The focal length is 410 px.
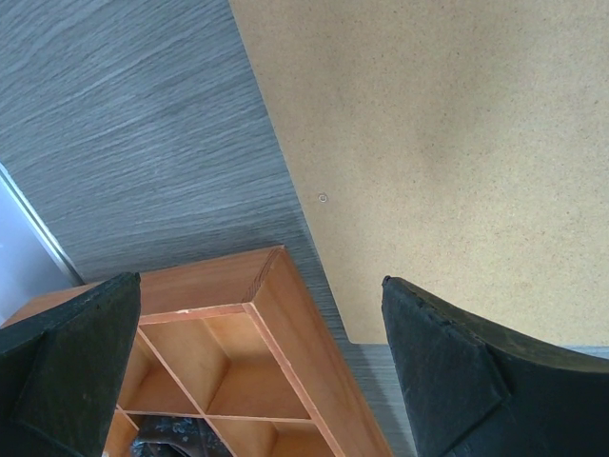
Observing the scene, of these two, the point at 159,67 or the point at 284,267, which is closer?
the point at 159,67

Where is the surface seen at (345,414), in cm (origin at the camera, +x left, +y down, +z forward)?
(-2.5, 11.5, 25.5)

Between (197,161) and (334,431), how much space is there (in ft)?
0.56

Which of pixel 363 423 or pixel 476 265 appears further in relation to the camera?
pixel 363 423

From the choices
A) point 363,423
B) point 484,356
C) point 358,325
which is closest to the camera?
point 484,356

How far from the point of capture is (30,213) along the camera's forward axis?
292mm

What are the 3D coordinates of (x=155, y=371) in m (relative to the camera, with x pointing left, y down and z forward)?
(0.123, 0.118, 0.327)

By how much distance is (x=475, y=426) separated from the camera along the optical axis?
86 mm

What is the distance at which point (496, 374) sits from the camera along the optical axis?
0.08m

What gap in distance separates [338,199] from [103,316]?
12.4 cm

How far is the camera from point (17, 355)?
72 mm

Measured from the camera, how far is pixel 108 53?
0.20 metres

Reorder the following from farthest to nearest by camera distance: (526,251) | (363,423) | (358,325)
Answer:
(363,423) → (358,325) → (526,251)

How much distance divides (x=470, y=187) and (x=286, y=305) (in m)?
0.11

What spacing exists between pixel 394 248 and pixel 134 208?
0.519 feet

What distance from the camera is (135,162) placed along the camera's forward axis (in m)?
0.23

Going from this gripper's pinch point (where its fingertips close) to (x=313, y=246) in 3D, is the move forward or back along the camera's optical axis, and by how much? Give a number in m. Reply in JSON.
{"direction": "forward", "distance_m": 0.079}

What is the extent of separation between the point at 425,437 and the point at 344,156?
0.391 ft

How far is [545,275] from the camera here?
0.20m

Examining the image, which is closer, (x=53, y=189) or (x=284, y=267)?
(x=284, y=267)

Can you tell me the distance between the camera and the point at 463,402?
0.298 feet

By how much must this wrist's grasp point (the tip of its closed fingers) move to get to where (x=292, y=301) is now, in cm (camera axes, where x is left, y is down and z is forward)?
(-0.9, 2.1, 7.9)

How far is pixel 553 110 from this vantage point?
15.8 cm

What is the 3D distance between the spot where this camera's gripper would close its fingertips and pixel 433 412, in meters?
0.07

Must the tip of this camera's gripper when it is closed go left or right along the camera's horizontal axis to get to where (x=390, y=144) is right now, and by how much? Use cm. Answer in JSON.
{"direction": "right", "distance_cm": 5.3}

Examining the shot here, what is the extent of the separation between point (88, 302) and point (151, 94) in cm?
13.3

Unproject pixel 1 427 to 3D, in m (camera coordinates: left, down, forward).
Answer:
(0.053, 0.035, 0.066)
